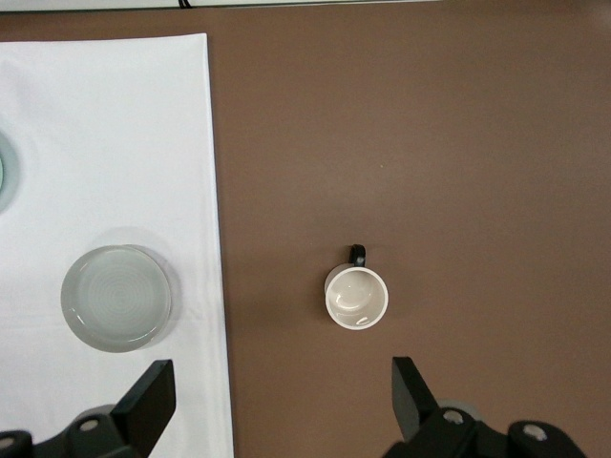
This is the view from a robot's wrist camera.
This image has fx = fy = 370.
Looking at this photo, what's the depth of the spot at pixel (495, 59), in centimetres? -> ~62.5 centimeters
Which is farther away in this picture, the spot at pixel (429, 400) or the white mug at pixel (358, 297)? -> the white mug at pixel (358, 297)
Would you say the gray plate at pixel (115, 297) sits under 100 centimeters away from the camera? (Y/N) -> Y
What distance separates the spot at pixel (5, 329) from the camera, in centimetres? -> ~64.0 centimeters
